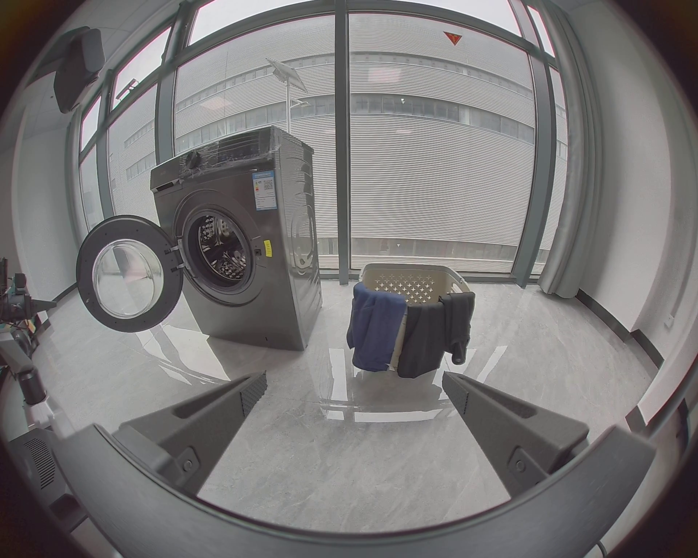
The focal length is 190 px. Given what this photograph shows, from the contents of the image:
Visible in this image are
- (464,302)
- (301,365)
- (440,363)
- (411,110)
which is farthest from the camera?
(411,110)

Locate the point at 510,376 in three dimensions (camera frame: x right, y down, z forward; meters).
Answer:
(0.676, 0.413, 0.590)

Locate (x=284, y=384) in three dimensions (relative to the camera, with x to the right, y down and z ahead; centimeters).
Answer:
(-24.7, 40.1, 64.0)

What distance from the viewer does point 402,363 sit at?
1.942ft

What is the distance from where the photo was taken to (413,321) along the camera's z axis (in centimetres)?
55.1

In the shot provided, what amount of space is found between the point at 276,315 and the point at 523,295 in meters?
1.660

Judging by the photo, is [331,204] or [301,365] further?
[331,204]

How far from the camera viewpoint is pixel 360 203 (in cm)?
122.4

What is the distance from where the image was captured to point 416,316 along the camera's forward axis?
1.791 feet

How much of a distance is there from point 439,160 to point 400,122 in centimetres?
34.7

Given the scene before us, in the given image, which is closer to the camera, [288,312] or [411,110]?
[288,312]

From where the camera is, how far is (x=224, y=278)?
712 millimetres

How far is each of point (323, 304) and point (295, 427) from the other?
27.69 inches

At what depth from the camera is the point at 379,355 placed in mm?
581

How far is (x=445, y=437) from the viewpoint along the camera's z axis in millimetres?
440

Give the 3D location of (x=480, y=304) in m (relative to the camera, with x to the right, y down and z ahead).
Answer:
(0.843, 0.170, 1.063)

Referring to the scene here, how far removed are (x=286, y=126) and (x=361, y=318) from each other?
48.97 inches

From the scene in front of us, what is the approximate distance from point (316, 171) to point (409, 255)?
0.873 metres

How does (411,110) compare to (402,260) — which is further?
(402,260)

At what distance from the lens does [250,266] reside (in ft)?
1.968

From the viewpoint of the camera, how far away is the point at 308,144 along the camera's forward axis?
1.030 metres

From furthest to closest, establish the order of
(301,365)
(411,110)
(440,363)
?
(411,110)
(301,365)
(440,363)

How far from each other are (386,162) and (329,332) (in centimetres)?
107.3
